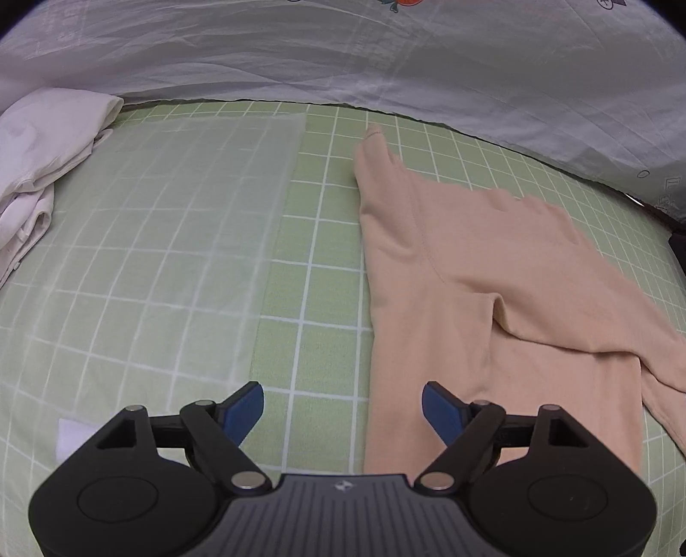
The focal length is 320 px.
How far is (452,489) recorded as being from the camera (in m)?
0.06

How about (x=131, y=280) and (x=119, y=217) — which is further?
(x=119, y=217)

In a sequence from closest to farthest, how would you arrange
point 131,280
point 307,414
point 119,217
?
1. point 307,414
2. point 131,280
3. point 119,217

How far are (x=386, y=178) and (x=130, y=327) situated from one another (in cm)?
22.4

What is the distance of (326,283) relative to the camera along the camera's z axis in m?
0.22

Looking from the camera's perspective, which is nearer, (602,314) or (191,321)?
(191,321)

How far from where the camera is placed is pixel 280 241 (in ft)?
0.77

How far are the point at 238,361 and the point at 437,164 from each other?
11.20 inches

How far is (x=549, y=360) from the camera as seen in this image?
0.21m

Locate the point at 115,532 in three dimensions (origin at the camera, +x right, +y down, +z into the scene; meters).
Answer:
(-0.041, 0.040, 0.036)

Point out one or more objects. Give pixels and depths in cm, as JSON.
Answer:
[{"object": "green gridded mat", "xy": [317, 240], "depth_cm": 23.9}, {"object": "sweater", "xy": [480, 274], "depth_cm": 22.7}]

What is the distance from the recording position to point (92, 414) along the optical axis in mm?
155

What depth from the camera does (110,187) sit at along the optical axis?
0.25 metres

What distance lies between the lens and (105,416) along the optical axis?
0.512 ft

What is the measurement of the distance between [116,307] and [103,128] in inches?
12.46

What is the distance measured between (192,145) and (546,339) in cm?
38.8

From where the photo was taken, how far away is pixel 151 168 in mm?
265

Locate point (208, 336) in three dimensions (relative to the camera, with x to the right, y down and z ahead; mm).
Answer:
(-86, 16, 193)
